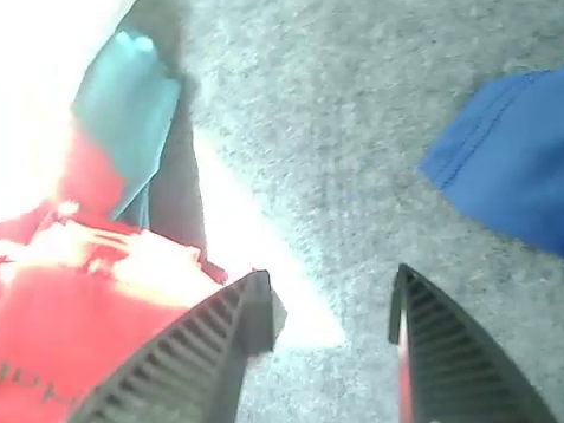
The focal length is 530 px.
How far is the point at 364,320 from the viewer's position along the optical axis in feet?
0.910

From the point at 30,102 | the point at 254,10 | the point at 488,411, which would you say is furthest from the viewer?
the point at 254,10

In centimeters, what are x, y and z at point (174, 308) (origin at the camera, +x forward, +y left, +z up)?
(25.8, 5.1, -4.6)

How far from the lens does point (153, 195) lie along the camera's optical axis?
0.307m

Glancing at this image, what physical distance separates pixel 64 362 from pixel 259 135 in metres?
0.145

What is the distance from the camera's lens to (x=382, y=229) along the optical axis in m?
0.275

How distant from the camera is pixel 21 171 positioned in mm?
233

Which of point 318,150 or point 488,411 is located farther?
point 318,150

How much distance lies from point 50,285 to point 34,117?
0.072 m

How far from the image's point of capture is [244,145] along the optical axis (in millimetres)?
293

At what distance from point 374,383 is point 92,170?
0.175m

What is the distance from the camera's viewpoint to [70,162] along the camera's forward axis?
0.245m

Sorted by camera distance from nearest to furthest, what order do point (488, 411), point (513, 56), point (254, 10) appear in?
point (488, 411)
point (513, 56)
point (254, 10)

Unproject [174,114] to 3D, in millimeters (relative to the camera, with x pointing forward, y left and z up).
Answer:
(303, 61, 55)

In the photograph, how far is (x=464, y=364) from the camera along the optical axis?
95mm

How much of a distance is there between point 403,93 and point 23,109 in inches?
7.02

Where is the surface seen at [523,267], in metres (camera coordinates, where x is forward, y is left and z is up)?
(0.258, -0.118, -0.027)

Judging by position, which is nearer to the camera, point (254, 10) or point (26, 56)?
point (26, 56)

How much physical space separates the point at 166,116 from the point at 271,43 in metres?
0.070

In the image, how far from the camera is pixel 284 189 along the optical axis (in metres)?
0.288

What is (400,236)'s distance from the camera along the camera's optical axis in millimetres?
273

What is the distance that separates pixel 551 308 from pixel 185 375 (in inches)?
8.56

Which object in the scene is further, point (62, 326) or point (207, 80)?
point (207, 80)
